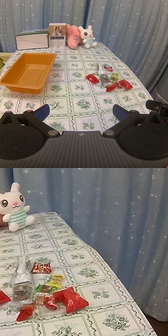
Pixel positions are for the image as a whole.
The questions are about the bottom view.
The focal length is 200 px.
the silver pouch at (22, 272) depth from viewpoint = 484 mm
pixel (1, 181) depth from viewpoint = 848 mm
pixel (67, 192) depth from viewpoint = 1003 mm
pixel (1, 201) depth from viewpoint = 699 mm
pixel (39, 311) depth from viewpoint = 392 mm
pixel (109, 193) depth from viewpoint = 996 mm
